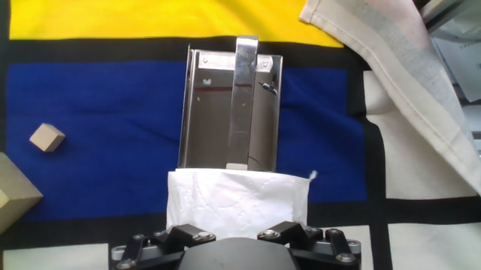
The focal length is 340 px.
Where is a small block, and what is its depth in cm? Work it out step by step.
Position in the image: (46, 138)
Edges: (39, 147), (55, 128)
Size in the image = √((55 − 39)² + (147 − 128)²) = 25 px
Physical size ≈ 2.3 cm
Depth = focal length × physical size ÷ size in the image = 340 × 2.3 ÷ 25 = 31.3 cm
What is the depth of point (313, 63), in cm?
37.7
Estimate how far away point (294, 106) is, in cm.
36.8
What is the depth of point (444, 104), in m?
0.322
